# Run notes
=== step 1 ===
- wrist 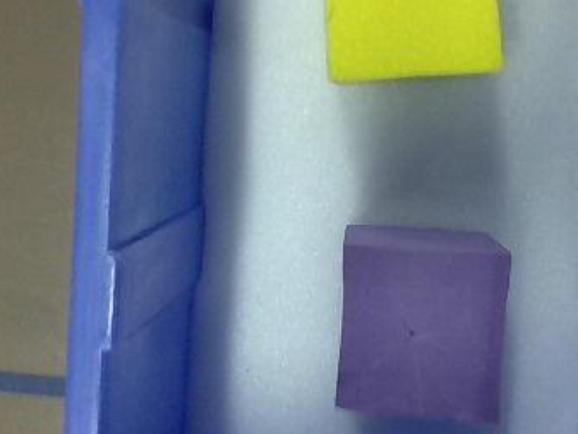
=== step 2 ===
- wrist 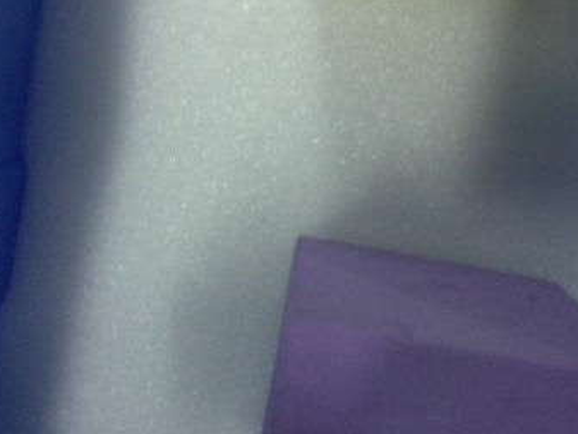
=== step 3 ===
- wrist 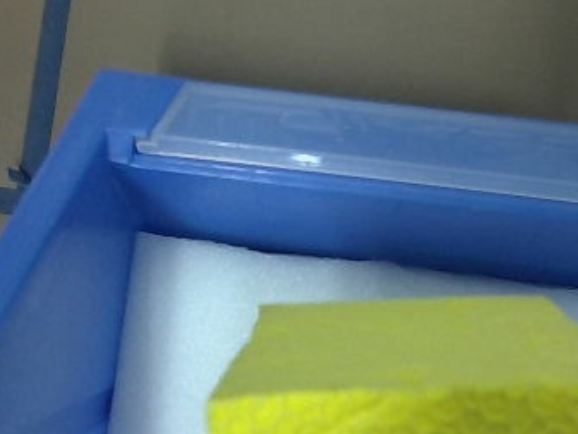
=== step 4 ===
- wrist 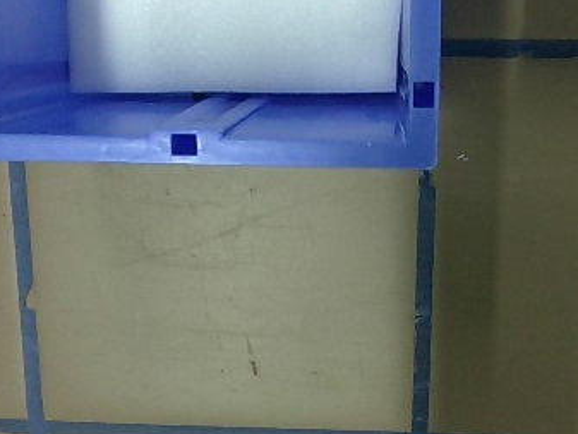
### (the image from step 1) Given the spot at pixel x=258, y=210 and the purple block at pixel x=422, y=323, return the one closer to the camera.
the purple block at pixel x=422, y=323

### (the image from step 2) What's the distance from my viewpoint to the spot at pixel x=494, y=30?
16.4 cm

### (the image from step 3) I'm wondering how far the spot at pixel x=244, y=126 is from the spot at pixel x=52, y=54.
11.2 cm

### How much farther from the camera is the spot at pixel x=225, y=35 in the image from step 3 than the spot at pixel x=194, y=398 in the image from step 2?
13.7 cm

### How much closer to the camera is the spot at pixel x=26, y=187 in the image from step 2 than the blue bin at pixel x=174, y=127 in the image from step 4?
14.7 cm

